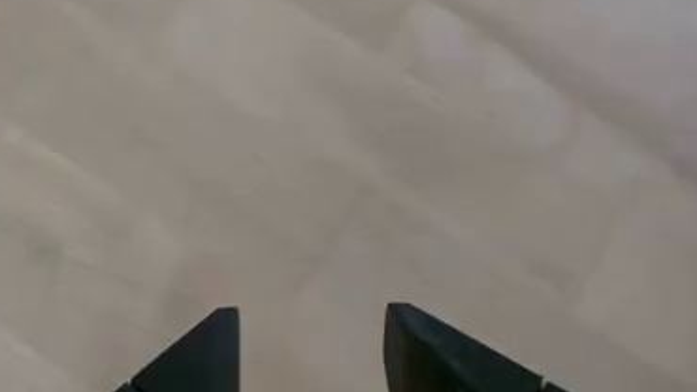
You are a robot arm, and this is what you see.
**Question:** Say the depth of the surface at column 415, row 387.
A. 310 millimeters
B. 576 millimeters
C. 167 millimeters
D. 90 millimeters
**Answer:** D. 90 millimeters

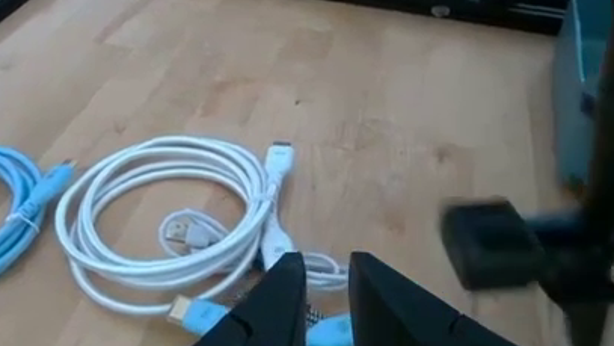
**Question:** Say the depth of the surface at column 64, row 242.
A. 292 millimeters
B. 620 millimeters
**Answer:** A. 292 millimeters

